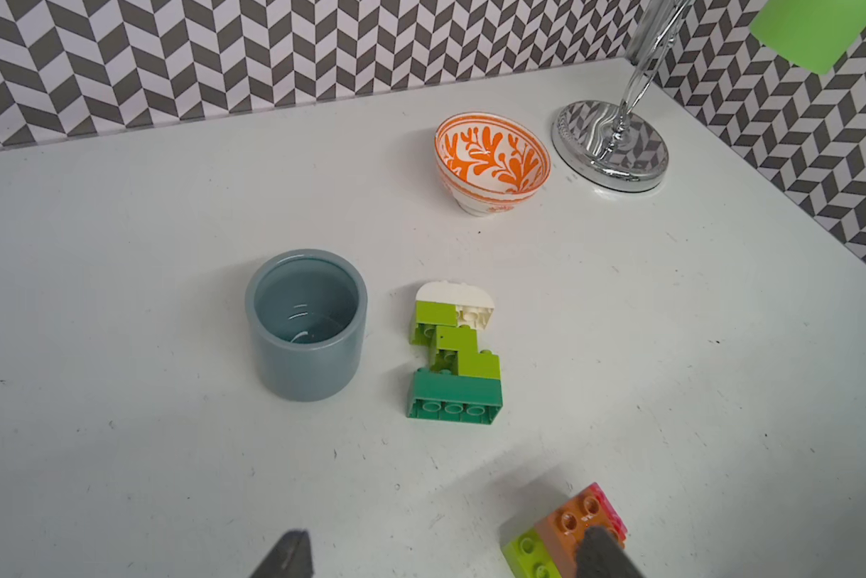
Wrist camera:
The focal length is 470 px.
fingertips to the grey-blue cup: 0.270 meters
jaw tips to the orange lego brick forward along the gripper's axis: 0.129 meters
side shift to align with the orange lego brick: right 0.099 meters
